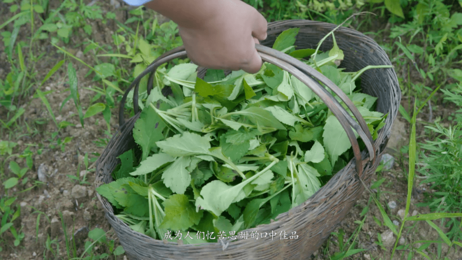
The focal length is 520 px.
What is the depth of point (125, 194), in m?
0.70
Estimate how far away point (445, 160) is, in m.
0.74
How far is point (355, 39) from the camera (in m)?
0.85
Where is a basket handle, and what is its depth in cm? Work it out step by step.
Position in the image: (300, 75)
Edge pixels: (148, 66), (362, 117)
Size in the image = sqrt((362 - 148)^2 + (117 - 66)^2) = 220 px
Actual size ≈ 26.9 cm
Depth = focal length * actual size / size in the image = 520 * 26.9 / 220 = 63.6 cm
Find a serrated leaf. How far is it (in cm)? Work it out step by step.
Position in the image: (148, 130)
Edge pixels: (144, 159), (151, 107)
Size in the image = sqrt((151 - 144)^2 + (159 - 107)^2) = 52 px
Actual size ≈ 7.5 cm
Depth = focal length * actual size / size in the image = 520 * 7.5 / 52 = 75.0 cm
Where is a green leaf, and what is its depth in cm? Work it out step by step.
Position in the image: (221, 195)
Edge pixels: (195, 205), (263, 172)
Size in the image = sqrt((263 - 195)^2 + (205 - 172)^2) = 76 px
Actual size ≈ 9.7 cm
Depth = focal length * actual size / size in the image = 520 * 9.7 / 76 = 66.4 cm
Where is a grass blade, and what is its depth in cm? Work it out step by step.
Position in the image: (75, 90)
Edge pixels: (69, 63), (82, 126)
Size in the image = sqrt((82 - 69)^2 + (126 - 63)^2) = 64 px
Actual size ≈ 10.6 cm
Depth = focal length * actual size / size in the image = 520 * 10.6 / 64 = 86.1 cm
